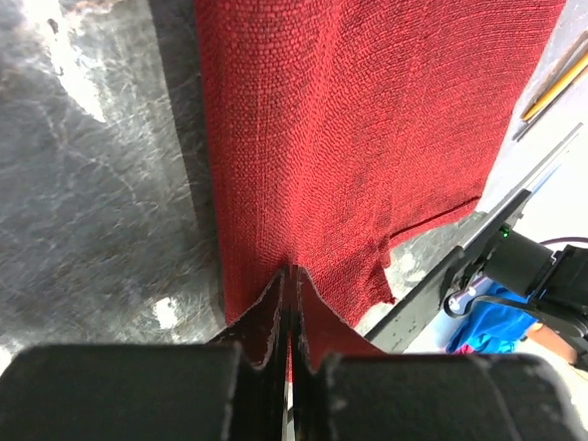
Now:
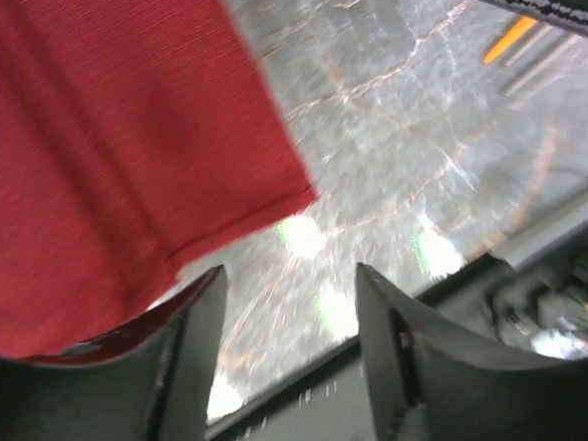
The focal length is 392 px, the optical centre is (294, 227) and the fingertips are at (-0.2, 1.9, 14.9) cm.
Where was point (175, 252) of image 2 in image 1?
[396, 237]
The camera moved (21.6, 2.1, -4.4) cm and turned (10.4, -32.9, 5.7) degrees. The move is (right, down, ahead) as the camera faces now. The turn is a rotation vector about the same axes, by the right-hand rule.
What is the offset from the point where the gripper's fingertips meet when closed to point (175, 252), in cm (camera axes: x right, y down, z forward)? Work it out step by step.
In image 1: (396, 237)
Lens distortion: small
Without the rotation = (396, 237) rotated by (-10.4, 32.9, -5.7) degrees = (735, 302)
Parallax in x = 735 - 175 = 560 px
Pixels from centre = 735 - 294 = 441 px
Depth = (focal length * move right - pixels from centre * move ahead) / parallax = (392 * 21.6 - 441 * (-4.4)) / 560 = (8467.2 - (-1940.4)) / 560 = 10407.6 / 560 = 18.6 cm
Right of the camera = (x - centre x) * depth / focal length = (175 - 294) * 18.6 / 392 = -5.6 cm
Down from the camera = (y - centre y) * depth / focal length = (252 - 227) * 18.6 / 392 = 1.2 cm
From the fingertips = (right, down, depth) - fingertips = (-5.6, 1.2, 18.6) - (-0.2, 1.9, 14.9) = (-5.4, -0.7, 3.7) cm
Between the fingers? no
